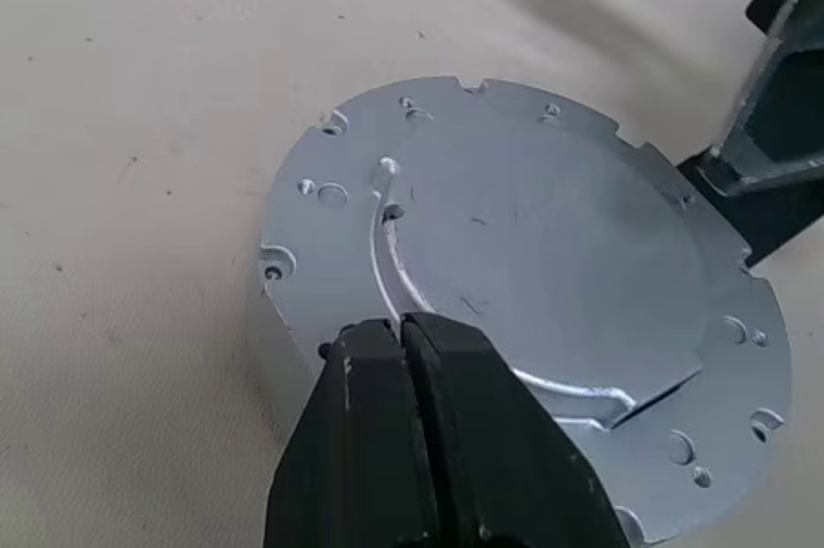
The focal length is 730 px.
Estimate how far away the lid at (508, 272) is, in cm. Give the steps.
True span ≈ 9.7 cm
Edge pixels: (287, 154), (785, 420)
Apparent span = √((785 - 287)² + (420 - 154)²) = 565 px
Depth = focal length · true span / apparent span = 730 · 9.7 / 565 = 12.5 cm
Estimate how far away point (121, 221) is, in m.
0.151
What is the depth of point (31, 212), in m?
0.146
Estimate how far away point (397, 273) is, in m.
0.125
